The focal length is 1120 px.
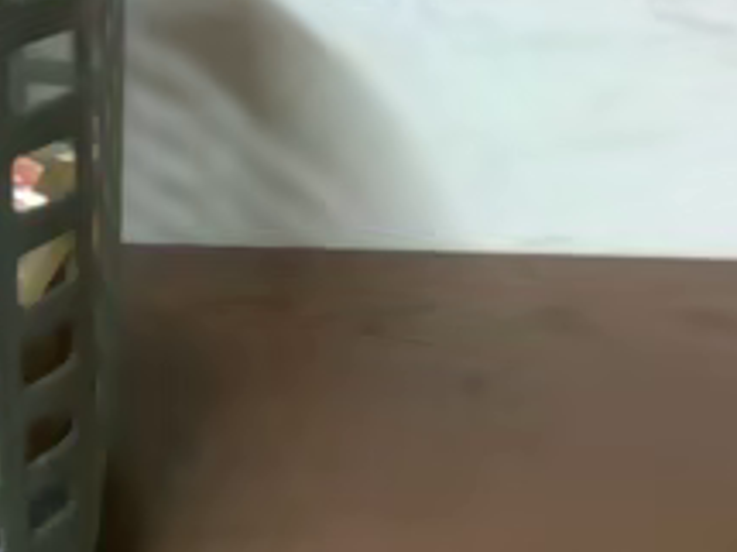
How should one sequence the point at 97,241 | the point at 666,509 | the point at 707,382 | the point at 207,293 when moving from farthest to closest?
1. the point at 207,293
2. the point at 707,382
3. the point at 666,509
4. the point at 97,241

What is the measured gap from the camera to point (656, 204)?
0.63 meters

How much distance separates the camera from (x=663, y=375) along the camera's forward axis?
51.5 centimetres

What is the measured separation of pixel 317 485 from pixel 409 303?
171 millimetres

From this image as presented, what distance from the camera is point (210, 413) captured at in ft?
1.55

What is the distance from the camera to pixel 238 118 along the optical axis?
60.9cm

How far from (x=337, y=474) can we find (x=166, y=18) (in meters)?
0.28

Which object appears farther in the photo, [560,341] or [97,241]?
[560,341]

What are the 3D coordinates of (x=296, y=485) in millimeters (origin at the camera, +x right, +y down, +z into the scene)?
(-28, 81, 425)

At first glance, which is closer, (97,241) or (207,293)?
(97,241)

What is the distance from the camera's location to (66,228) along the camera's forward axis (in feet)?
0.85

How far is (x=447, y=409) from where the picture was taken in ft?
1.58

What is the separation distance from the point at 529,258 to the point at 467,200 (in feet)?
0.16

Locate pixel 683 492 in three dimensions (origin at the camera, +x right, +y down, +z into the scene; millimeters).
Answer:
(121, 84, 428)

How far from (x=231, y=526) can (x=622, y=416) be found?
18.0 cm

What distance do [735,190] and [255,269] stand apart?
0.27 metres

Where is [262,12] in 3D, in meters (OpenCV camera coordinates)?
(-0.055, -0.133, 0.584)

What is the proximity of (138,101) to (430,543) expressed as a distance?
1.047ft

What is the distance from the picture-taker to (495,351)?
53.2 cm

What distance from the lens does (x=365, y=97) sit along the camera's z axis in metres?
0.60

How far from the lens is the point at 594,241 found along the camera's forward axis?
0.64m

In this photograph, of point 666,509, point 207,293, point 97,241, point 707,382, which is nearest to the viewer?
point 97,241
